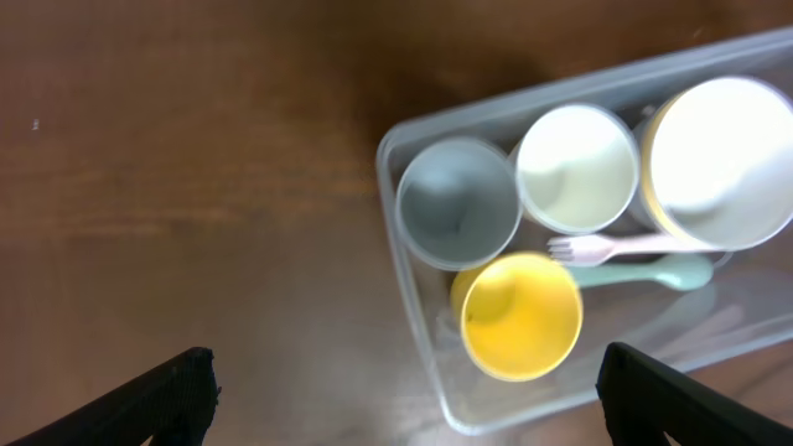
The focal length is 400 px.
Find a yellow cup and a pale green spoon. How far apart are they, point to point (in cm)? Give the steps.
Yellow cup: at (516, 296), depth ≈ 30.5 cm
Pale green spoon: at (682, 271), depth ≈ 34.1 cm
Difference across the image ≈ 15.4 cm
Depth difference = 34.1 − 30.5 = 3.6 cm
Total distance = √(difference across the image² + depth difference²) = √(15.4² + 3.6²) = 15.8 cm
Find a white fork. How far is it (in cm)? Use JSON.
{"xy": [585, 249], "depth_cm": 33.3}
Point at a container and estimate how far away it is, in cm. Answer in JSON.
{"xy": [698, 327], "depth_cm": 35.0}
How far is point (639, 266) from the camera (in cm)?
34.1
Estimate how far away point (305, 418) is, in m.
0.324
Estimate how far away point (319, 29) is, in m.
0.322
